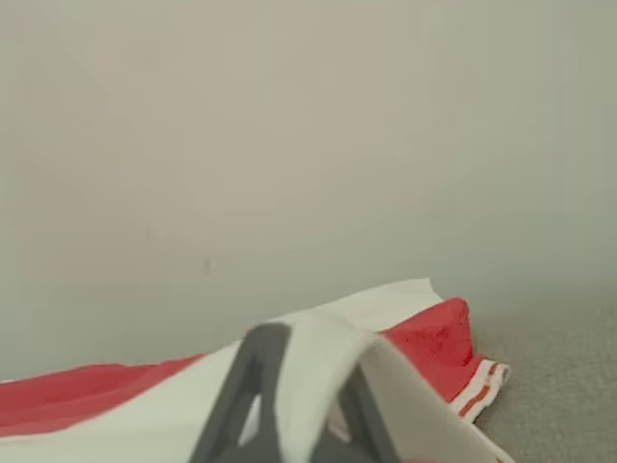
Compute the depth of the surface at column 183, row 155 in camera coordinates. In centimetres, please. -> That's 55.3 cm.
Report the depth value at the surface at column 151, row 0. In centimetres, please. -> Maybe 51.1 cm.
At what distance from the camera does the surface at column 466, row 64 appear (centimetres)? -> 50.6 cm.
distance camera the surface at column 11, row 166
In centimetres, please. -> Depth: 57.1 cm.
What is the depth value of the surface at column 131, row 320 (centimetres)? -> Somewhere near 61.8 cm.
Give me the depth of the surface at column 112, row 220. In centimetres, please. -> Estimated at 58.1 cm.
Estimate, in the real 3D scene, the distance from the surface at column 11, row 166 to the surface at column 482, row 284. In centimetres, please. -> About 35.9 cm apart.
Find the real distance, not the image one, between the surface at column 112, row 220 and the surface at column 183, row 155. In centimetres, please. -> Around 7.9 cm.
